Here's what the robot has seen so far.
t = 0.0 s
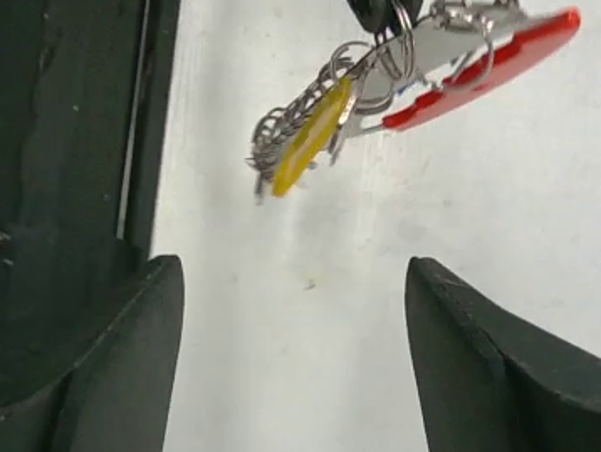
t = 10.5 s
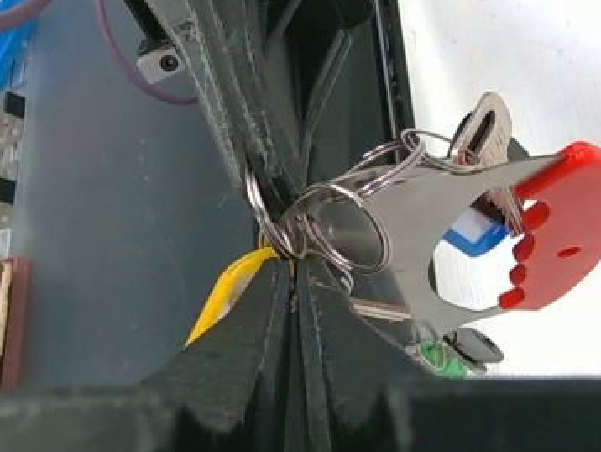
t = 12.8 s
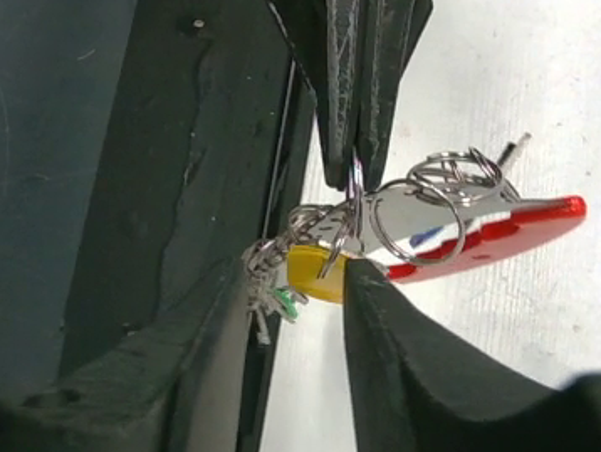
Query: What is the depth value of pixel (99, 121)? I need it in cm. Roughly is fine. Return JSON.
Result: {"result_cm": 51}
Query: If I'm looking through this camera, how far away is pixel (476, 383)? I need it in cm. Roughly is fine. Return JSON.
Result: {"result_cm": 8}
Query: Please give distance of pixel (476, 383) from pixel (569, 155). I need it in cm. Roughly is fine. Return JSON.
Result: {"result_cm": 42}
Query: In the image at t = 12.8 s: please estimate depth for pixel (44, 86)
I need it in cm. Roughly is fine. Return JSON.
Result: {"result_cm": 53}
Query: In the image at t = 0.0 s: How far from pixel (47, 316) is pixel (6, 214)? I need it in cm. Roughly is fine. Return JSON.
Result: {"result_cm": 7}
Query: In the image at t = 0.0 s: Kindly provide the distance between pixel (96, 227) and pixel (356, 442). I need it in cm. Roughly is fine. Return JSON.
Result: {"result_cm": 22}
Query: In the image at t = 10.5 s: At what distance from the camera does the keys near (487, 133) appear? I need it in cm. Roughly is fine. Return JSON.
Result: {"result_cm": 15}
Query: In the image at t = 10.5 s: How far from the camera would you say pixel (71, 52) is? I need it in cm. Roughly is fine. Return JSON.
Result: {"result_cm": 83}
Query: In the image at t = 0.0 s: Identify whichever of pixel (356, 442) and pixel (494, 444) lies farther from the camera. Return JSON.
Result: {"result": "pixel (356, 442)"}
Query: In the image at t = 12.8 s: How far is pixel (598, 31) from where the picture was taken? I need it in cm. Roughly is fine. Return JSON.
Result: {"result_cm": 47}
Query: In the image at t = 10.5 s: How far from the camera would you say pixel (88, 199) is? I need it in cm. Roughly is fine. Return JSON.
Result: {"result_cm": 72}
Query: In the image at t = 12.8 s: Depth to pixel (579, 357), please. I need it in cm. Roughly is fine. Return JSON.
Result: {"result_cm": 43}
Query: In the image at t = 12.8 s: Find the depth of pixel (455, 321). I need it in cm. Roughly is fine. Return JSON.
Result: {"result_cm": 44}
